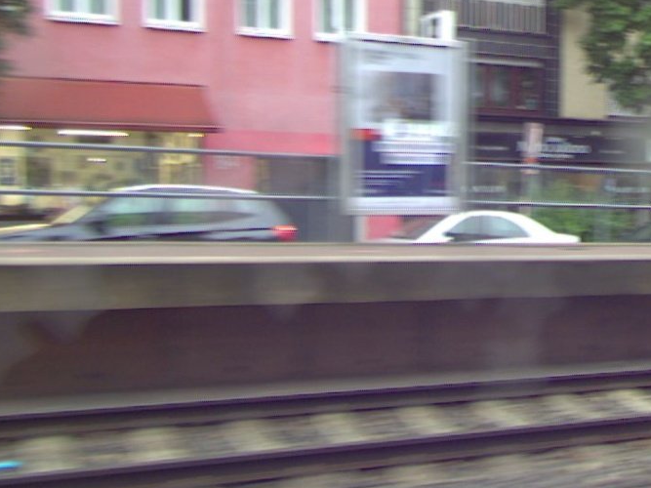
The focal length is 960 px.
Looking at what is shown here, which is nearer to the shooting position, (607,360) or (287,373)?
(287,373)

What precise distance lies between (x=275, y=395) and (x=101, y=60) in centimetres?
1365

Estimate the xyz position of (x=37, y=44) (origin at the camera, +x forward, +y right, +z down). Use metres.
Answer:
(19.22, -5.26, -3.61)

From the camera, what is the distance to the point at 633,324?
32.2ft

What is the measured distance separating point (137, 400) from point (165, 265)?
3.84 feet

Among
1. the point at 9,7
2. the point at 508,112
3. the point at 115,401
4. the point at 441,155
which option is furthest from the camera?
the point at 508,112

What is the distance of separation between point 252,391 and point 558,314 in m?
3.24

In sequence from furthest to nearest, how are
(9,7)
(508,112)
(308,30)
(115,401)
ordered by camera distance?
(508,112)
(308,30)
(9,7)
(115,401)

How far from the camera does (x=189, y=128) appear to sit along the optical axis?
60.7 feet

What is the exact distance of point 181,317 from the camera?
8460 mm

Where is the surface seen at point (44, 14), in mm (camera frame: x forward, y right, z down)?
(19212, -5130, -4151)

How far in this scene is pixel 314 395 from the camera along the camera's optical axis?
7.46 m

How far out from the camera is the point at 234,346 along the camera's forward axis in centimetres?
858

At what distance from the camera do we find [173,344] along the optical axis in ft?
27.7

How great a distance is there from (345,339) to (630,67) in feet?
44.6

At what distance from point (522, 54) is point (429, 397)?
648 inches

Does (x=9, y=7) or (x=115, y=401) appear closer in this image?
(x=115, y=401)

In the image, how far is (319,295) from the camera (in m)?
8.11

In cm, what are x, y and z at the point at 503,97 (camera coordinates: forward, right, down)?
(2289, 430, -342)

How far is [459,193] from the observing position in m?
10.6

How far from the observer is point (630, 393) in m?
7.88

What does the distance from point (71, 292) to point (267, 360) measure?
1.92 meters

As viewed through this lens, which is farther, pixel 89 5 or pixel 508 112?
pixel 508 112
